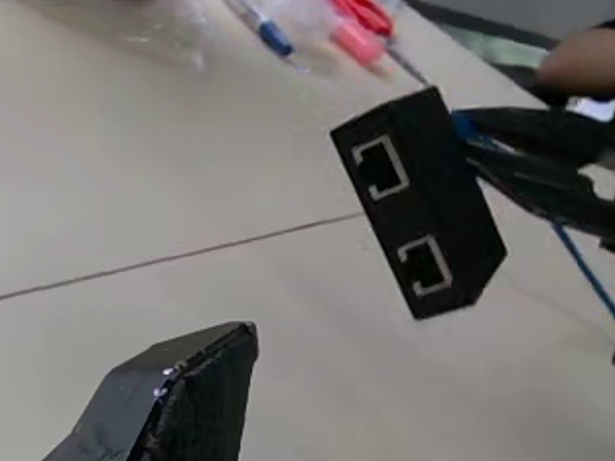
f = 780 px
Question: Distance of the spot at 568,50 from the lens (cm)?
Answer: ~104.8 cm

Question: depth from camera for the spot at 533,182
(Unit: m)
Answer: ~0.246 m

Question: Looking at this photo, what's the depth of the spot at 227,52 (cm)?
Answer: ~51.3 cm

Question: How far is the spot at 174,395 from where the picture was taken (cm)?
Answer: ~7.5 cm

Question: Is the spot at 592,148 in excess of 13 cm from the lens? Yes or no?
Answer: yes

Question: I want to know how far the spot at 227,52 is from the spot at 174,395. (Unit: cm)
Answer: ~45.8 cm

